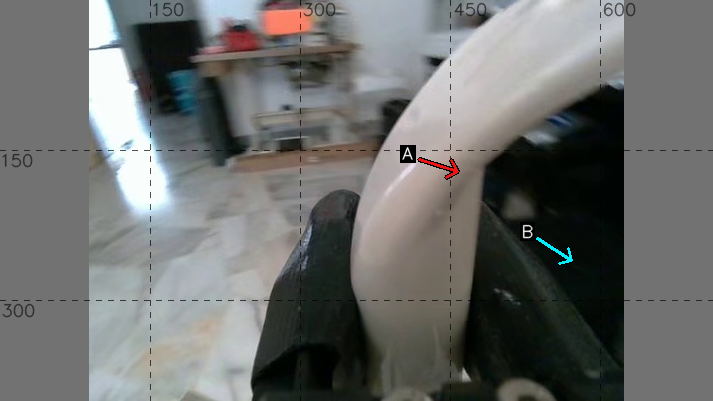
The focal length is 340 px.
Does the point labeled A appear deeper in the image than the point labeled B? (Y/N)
N
